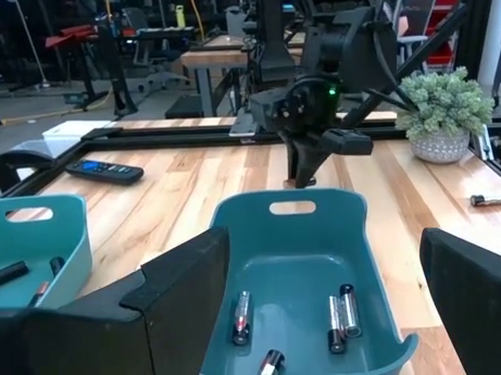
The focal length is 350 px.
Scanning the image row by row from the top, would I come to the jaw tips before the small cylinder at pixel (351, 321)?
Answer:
yes
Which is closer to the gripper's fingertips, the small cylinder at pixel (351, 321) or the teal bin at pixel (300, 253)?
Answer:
small cylinder
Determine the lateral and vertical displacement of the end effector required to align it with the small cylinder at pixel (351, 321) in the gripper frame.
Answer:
right by 3.6 cm, down by 15.4 cm
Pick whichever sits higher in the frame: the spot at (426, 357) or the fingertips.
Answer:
the fingertips
